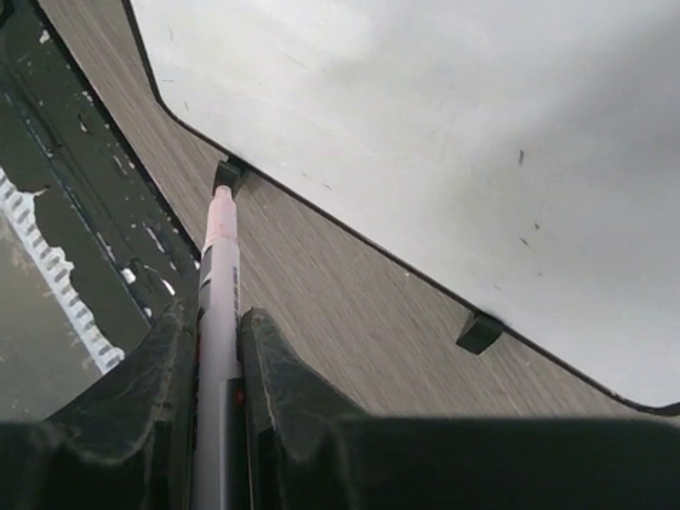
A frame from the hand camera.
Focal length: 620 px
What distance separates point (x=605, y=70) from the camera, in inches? roughly 6.5 inches
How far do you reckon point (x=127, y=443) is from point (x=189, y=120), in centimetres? roughly 30.1 centimetres
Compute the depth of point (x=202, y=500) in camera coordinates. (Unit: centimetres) roughly 9.2 centimetres
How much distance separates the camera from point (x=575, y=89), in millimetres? roughly 175 millimetres
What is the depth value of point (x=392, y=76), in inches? roughly 8.3 inches
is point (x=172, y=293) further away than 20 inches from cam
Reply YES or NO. NO
